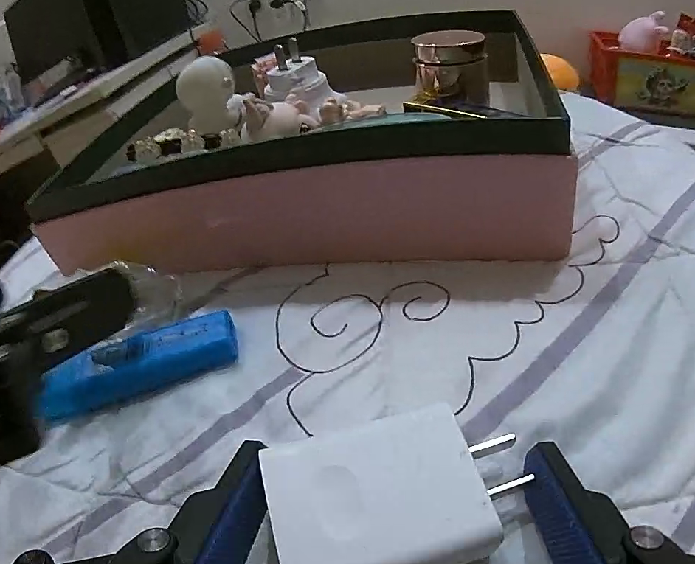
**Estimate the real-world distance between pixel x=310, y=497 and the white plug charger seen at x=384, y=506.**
1.6 centimetres

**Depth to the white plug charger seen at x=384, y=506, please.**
8.4 centimetres

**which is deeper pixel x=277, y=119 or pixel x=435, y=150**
Pixel x=277, y=119

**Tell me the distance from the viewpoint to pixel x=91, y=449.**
14.9 centimetres

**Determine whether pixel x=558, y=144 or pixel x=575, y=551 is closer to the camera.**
Pixel x=575, y=551

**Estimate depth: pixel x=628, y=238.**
16.0 centimetres

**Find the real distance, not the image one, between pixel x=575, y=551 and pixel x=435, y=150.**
12.5 centimetres

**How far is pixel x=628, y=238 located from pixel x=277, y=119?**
16.4 centimetres

